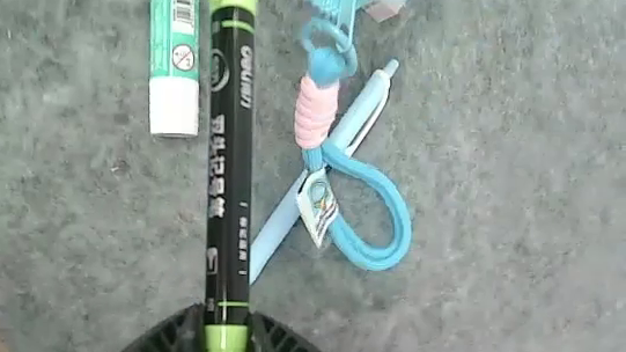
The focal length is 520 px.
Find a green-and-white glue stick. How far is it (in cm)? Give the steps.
Location: (175, 34)
Edges: (149, 50), (198, 51)
Size in pixels = sqrt((198 - 149)**2 + (51 - 50)**2) = 49 px
Physical size ~ 1.9 cm
Distance = focal length * physical size / size in pixels = 520 * 1.9 / 49 = 20.2 cm
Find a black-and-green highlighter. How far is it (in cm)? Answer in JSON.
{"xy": [228, 184], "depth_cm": 13.1}
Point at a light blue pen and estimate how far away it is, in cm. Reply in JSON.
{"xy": [359, 116], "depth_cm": 25.8}
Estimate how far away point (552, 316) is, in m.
0.324
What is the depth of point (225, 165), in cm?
13.1
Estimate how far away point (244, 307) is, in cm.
13.2
